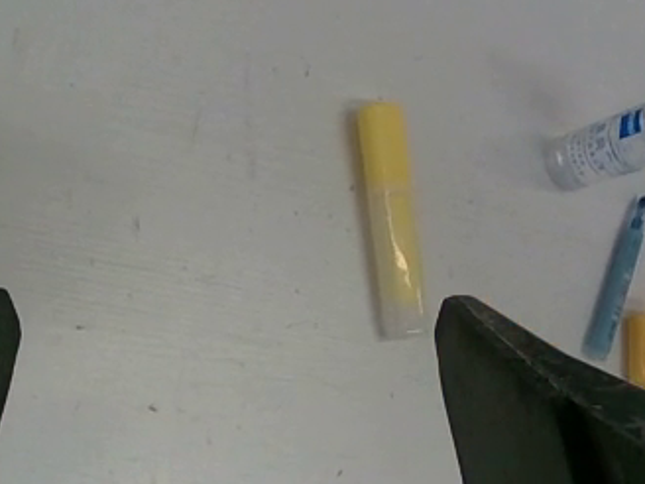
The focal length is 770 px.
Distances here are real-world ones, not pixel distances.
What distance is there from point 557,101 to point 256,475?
10.87 inches

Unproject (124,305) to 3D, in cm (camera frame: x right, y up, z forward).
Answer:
(-8.7, -2.8, 33.2)

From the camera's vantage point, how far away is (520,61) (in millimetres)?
456

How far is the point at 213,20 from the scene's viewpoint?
374mm

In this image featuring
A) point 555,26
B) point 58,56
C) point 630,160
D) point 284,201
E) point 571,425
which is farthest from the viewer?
point 555,26

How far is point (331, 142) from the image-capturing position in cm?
39.2

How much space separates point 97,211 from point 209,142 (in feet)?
0.209

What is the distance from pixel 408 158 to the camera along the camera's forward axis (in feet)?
1.288

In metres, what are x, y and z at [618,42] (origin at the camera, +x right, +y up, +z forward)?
(0.183, 0.125, 0.495)

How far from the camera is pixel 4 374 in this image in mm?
144

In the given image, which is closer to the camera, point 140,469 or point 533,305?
point 140,469

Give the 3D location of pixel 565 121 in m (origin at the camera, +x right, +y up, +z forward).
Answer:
(0.141, 0.071, 0.463)

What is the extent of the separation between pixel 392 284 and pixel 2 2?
22.3cm

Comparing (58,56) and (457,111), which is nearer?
(58,56)

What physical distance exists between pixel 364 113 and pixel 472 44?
9.7cm

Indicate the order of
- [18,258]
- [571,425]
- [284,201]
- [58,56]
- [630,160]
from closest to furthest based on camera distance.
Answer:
[571,425] → [18,258] → [58,56] → [284,201] → [630,160]

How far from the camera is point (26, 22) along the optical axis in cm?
33.3

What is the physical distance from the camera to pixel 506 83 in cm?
44.9

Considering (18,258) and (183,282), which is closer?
(18,258)

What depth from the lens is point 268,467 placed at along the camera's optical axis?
35.0cm

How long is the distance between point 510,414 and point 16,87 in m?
0.284

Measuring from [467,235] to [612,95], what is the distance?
0.146 meters

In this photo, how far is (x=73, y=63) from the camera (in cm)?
33.9
